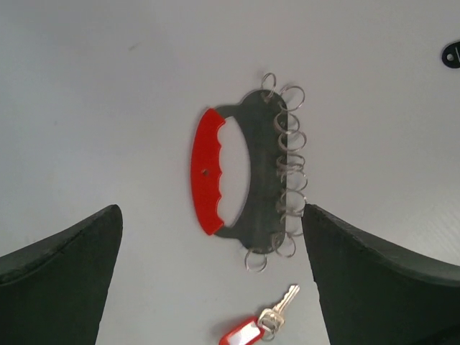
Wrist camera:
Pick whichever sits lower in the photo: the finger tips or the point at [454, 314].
the point at [454, 314]
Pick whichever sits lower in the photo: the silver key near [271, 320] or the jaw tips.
the silver key near [271, 320]
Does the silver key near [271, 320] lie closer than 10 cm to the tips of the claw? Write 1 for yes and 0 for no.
0
